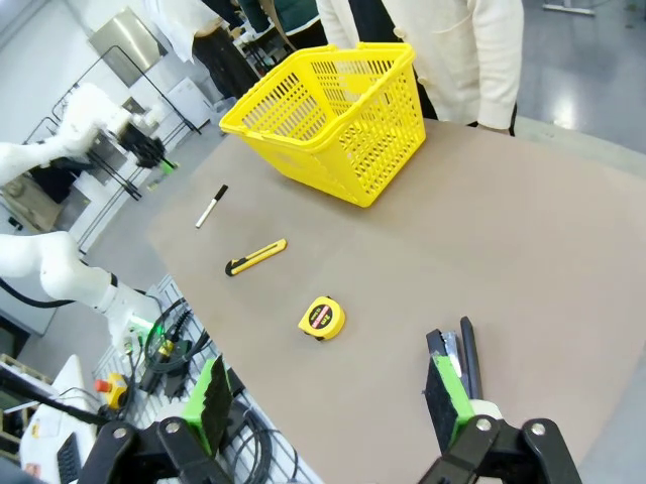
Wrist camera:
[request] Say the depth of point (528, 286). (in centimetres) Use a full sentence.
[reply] Point (528, 286) lies at roughly 40.8 centimetres from the camera.
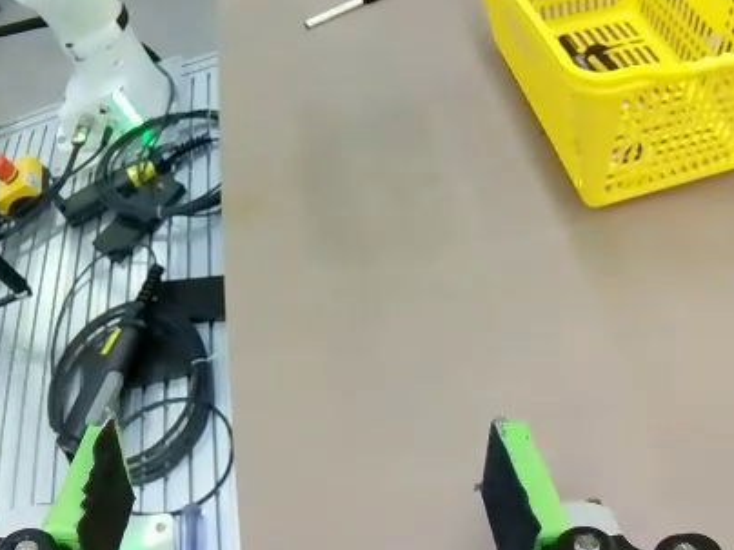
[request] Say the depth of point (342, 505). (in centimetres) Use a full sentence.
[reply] Point (342, 505) lies at roughly 49.1 centimetres from the camera.
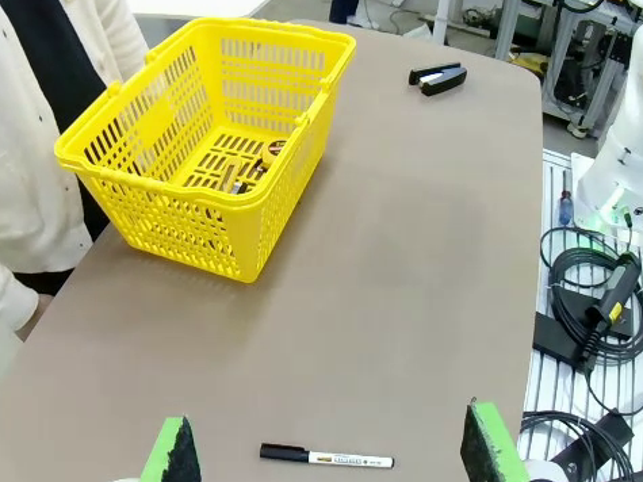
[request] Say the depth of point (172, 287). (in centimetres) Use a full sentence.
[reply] Point (172, 287) lies at roughly 59.7 centimetres from the camera.
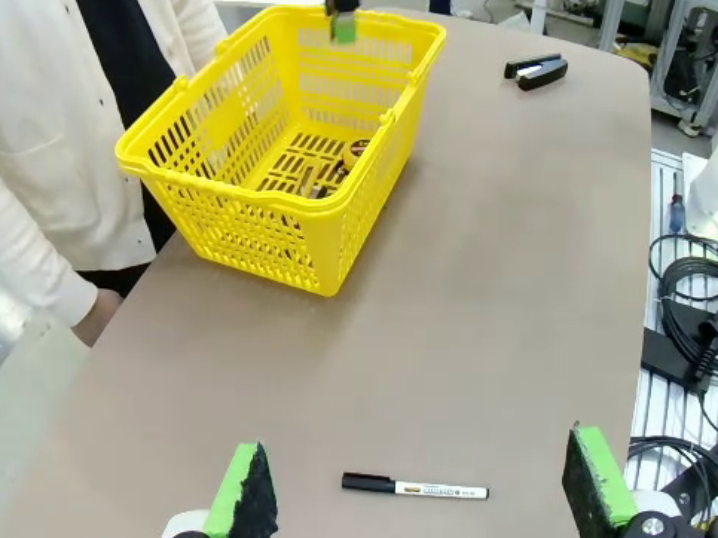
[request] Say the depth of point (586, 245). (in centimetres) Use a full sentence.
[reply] Point (586, 245) lies at roughly 64.3 centimetres from the camera.
